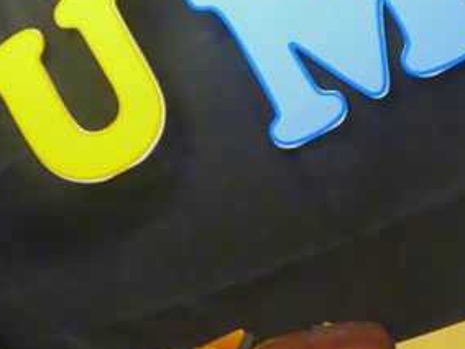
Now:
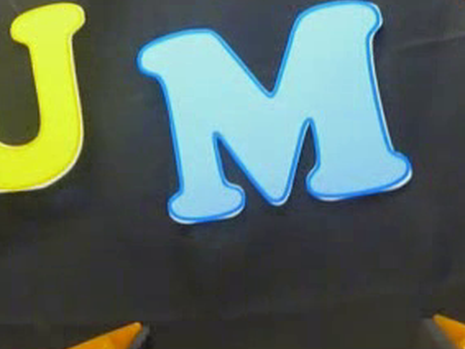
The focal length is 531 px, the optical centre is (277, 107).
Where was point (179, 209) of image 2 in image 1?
[283, 135]
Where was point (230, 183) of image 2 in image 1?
[325, 90]
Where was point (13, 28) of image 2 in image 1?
[58, 17]
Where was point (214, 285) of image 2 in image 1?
[350, 207]
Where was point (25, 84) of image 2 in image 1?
[89, 65]
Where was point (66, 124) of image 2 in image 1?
[142, 89]
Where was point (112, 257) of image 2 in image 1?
[235, 208]
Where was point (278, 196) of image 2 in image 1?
[378, 88]
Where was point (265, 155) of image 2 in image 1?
[350, 50]
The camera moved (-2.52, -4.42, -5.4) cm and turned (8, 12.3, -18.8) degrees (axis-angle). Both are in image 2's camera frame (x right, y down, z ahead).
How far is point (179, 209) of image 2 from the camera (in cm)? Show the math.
Same point in image 1: (283, 135)
Lens distortion: too large to triangulate
Depth: about 70.5 cm
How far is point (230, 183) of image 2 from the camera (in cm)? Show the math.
Same point in image 1: (325, 90)
Lens distortion: too large to triangulate
Depth: about 70.0 cm
